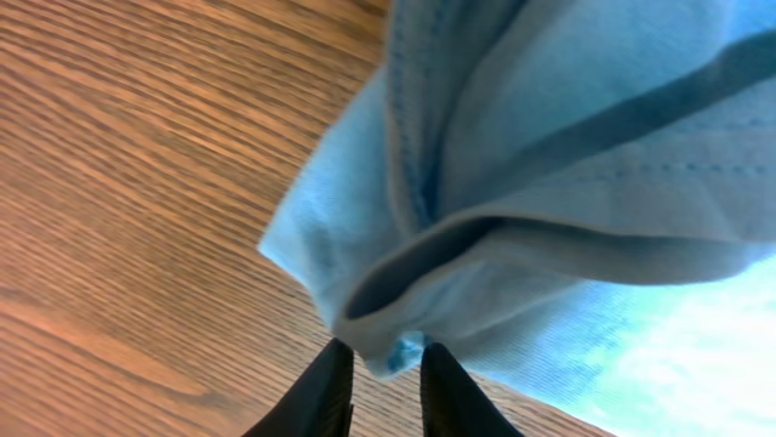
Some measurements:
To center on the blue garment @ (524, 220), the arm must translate right.
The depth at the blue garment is 4 in.
